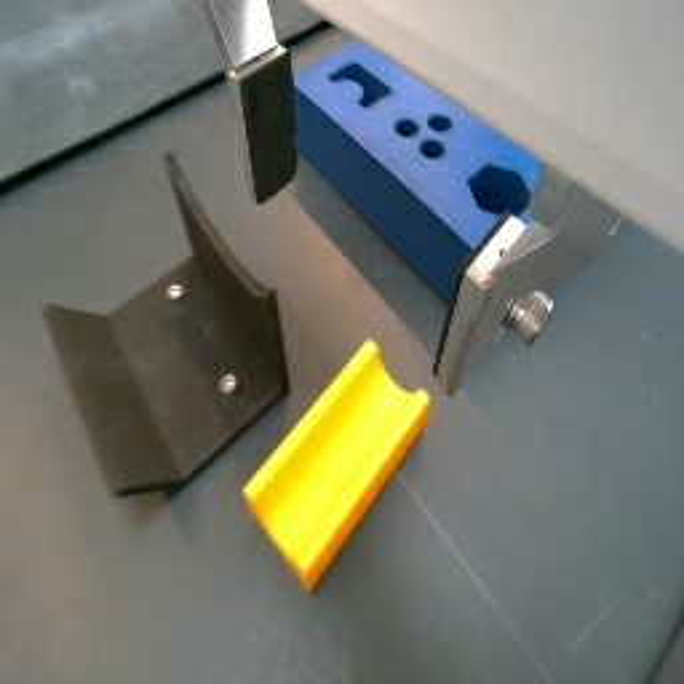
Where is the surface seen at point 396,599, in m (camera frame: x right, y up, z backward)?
(0.033, -0.101, -0.216)

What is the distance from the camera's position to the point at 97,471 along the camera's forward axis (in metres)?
0.250

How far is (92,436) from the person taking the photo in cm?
22.2

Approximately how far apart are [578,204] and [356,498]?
15.4cm

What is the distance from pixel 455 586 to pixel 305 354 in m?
0.141

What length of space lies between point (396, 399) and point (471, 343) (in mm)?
131

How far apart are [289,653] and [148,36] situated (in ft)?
1.410

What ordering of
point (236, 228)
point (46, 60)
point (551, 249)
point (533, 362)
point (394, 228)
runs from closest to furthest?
1. point (551, 249)
2. point (533, 362)
3. point (394, 228)
4. point (236, 228)
5. point (46, 60)

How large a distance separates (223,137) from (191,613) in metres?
0.315

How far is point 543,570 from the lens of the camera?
0.221 m

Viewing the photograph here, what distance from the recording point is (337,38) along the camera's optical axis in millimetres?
479

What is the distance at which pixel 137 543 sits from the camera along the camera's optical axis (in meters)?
0.231

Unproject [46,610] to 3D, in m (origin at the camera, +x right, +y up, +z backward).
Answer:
(-0.151, -0.106, -0.216)

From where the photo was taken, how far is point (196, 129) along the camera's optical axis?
406mm

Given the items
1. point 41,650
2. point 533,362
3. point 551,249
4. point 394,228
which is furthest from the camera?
point 394,228

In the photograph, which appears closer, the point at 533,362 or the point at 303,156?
the point at 533,362

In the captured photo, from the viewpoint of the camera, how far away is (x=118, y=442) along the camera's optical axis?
22.6 centimetres

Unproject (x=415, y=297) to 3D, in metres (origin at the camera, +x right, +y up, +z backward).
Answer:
(0.060, 0.024, -0.307)

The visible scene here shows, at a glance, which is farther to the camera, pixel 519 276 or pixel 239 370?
pixel 239 370

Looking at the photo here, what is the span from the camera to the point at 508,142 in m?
0.306

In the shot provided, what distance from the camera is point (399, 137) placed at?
311 mm

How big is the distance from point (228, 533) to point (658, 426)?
0.266 metres

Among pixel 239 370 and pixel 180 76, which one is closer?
pixel 239 370
